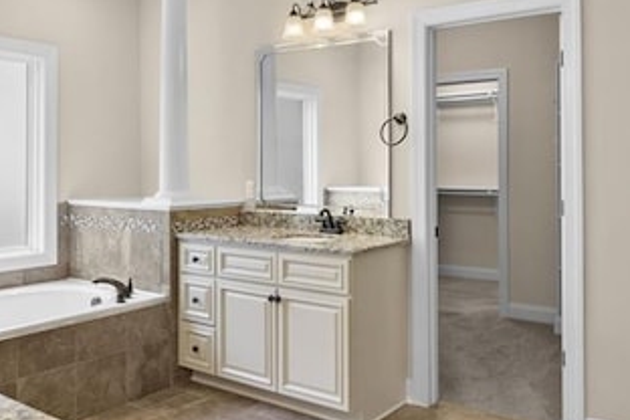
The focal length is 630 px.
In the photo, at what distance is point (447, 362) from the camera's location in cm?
408

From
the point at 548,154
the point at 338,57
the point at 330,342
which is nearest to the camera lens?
the point at 330,342

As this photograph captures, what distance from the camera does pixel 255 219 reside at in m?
4.04

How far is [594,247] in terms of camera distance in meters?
2.80

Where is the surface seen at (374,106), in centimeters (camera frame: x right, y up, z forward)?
(34, 59, 349)

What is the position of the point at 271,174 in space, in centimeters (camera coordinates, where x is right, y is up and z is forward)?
(-27, 24, 404)

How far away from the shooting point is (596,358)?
2835 millimetres

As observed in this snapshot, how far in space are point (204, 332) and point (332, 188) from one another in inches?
42.8

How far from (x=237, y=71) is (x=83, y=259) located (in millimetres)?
1606

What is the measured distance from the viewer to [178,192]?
12.6ft

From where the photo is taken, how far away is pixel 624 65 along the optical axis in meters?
2.67

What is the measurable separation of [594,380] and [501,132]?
8.76ft

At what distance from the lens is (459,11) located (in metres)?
3.11

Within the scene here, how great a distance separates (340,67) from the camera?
12.0 ft

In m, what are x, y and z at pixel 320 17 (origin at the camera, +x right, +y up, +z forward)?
(0.03, 1.12, 3.55)

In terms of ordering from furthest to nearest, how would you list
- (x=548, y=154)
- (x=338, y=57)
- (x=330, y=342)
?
(x=548, y=154)
(x=338, y=57)
(x=330, y=342)

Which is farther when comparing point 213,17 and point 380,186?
point 213,17

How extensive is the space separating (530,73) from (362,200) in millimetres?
2295

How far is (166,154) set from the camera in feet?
12.6

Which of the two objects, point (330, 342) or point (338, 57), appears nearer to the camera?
point (330, 342)

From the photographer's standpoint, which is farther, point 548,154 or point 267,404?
point 548,154

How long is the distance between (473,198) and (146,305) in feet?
11.6

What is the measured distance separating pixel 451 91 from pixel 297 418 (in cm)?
340
